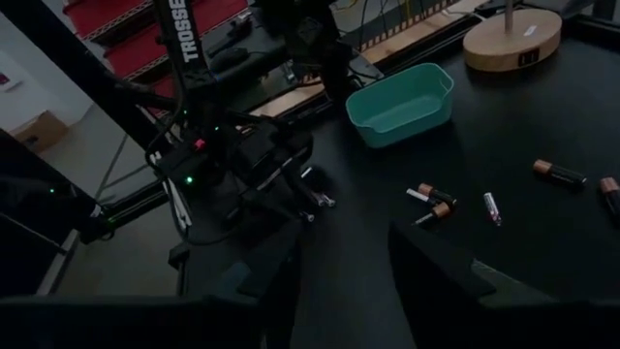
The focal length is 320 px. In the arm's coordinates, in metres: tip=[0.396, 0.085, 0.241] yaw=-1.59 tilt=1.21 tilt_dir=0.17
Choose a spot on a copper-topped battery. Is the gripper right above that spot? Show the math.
Copper-topped battery: pixel (572, 178)
Spot straight below the gripper: below the picture
Error right in the picture ≈ 0.180 m
Error up in the picture ≈ 0.175 m
Picture right, in the arm's axes = (cos(yaw), sin(yaw)) = (cos(-1.59), sin(-1.59)) = (-0.019, -1.000)
Picture up, in the arm's axes = (-sin(yaw), cos(yaw)) = (1.000, -0.019)
Move = error right · picture right + error up · picture up = 0.180 · (-0.019, -1.000) + 0.175 · (1.000, -0.019) = (0.172, -0.183) m
New position = tip + move = (0.396, 0.085) + (0.172, -0.183) = (0.568, -0.098) m
Distance to move = √(0.172² + (-0.183)²) = 0.251 m
Lined up (within 0.02 m)? 0.251 ≥ 0.02, so no
